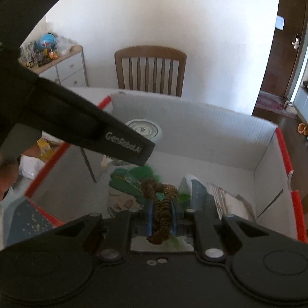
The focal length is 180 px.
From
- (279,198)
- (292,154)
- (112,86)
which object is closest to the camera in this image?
(279,198)

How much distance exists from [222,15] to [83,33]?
930 mm

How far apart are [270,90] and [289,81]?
39.5 cm

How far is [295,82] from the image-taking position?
6.127 ft

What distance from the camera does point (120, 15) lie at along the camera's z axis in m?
0.862

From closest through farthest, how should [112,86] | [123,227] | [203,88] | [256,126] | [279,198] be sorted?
[123,227], [279,198], [256,126], [203,88], [112,86]

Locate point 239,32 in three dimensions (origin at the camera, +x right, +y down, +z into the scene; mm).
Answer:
(493, -729, 770)

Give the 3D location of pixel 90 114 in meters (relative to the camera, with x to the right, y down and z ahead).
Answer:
(-0.030, -0.018, 0.077)

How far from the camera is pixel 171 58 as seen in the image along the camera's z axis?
932mm

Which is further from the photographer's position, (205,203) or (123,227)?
(205,203)

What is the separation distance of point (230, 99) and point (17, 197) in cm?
124.8

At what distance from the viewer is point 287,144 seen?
149.2 cm

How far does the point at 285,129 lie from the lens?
1.690 metres

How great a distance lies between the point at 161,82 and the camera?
3.573 feet

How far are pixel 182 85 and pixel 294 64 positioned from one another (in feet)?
7.549

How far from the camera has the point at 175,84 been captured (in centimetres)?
106.1

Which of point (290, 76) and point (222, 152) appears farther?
point (290, 76)

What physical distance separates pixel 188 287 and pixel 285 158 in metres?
0.212

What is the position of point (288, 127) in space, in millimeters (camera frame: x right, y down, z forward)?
(1659, -353, 1716)

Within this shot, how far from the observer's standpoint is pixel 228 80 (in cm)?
101.8

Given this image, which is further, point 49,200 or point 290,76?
point 290,76

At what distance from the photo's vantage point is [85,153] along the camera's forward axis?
0.236 m

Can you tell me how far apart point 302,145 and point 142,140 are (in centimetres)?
219.1
